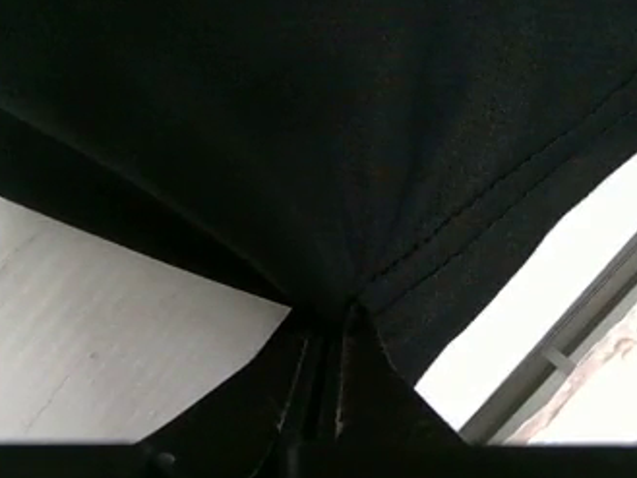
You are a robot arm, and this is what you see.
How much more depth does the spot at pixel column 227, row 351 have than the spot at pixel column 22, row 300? by 2.1 cm
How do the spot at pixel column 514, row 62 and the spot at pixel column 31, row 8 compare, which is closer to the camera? The spot at pixel column 31, row 8 is closer to the camera.
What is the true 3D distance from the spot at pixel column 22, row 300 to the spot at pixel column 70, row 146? Roughly 2.7 cm in a straight line.
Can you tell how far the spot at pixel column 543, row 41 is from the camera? 13.6 cm or so.
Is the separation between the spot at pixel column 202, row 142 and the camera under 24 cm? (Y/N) Y
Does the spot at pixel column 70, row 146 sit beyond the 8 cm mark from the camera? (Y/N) Y
